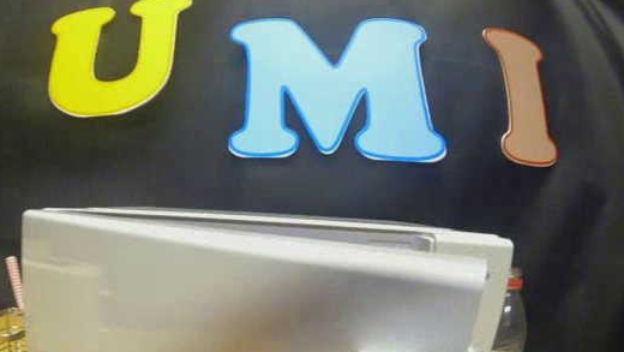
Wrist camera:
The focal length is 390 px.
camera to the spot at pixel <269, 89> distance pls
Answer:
63.8 centimetres
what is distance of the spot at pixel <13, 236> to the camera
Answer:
58.8 centimetres
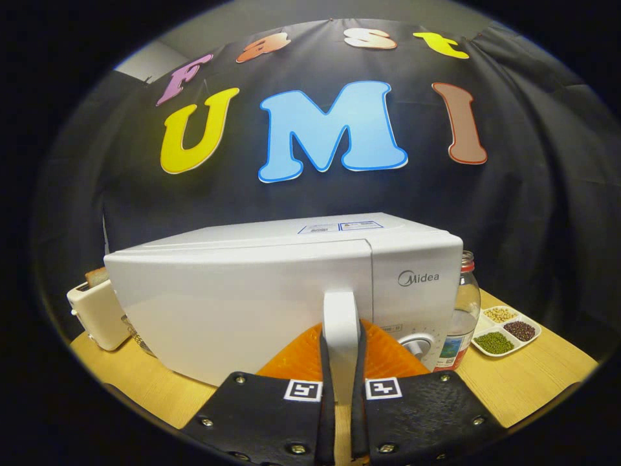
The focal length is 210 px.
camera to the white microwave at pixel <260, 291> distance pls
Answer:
14.7 centimetres
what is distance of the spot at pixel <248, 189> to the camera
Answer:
49.6 centimetres
